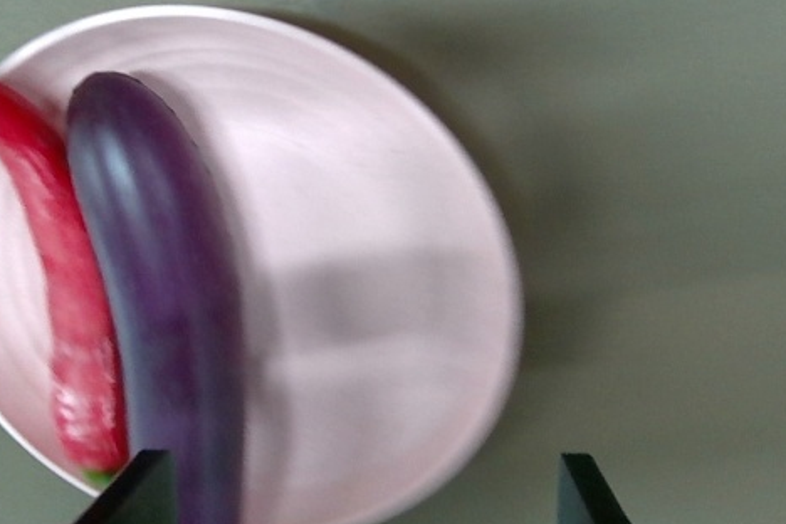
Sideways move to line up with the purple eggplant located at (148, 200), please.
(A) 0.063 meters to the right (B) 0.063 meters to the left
(B)
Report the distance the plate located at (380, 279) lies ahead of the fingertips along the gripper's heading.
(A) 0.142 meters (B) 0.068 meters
(B)
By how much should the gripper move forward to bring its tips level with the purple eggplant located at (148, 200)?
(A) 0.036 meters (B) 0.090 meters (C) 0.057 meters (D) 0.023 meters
(D)
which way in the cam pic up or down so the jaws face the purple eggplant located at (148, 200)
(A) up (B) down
(A)
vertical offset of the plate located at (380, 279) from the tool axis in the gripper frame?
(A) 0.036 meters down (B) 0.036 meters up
(B)
